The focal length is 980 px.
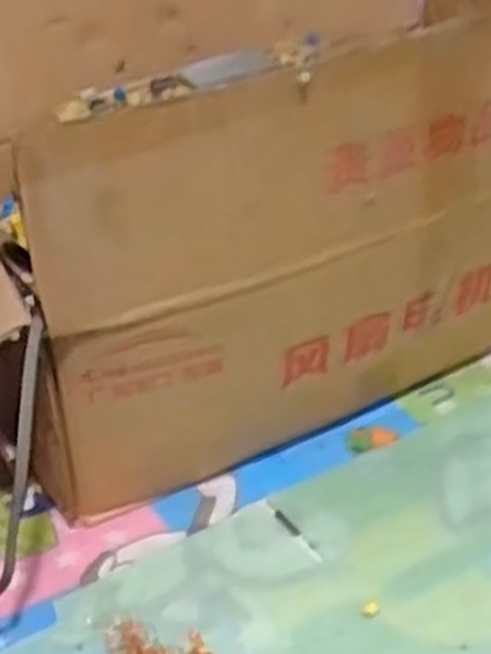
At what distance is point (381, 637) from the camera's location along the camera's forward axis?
61.0cm

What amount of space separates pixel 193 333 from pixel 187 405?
0.064 meters

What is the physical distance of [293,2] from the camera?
105.5 centimetres

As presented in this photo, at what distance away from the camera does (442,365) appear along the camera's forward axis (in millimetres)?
840

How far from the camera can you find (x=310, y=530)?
27.80 inches

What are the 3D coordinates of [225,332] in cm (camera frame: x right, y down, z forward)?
(-1.4, 0.5, 66.7)

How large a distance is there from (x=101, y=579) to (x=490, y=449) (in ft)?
1.055

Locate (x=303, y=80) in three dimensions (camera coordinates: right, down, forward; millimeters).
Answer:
(34, -142, 611)

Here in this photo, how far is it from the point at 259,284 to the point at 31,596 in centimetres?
26.9

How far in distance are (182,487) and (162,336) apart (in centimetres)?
15.7

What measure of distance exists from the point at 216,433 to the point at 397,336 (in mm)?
161

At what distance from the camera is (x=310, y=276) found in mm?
683

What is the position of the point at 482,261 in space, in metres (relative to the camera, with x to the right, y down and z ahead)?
(0.181, -0.047, 0.778)

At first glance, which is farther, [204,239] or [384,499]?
[384,499]

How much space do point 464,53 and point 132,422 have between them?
0.322 metres

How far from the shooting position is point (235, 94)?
1.957ft

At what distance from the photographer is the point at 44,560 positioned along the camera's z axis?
2.265ft

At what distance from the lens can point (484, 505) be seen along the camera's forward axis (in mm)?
714

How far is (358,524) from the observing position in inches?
27.84
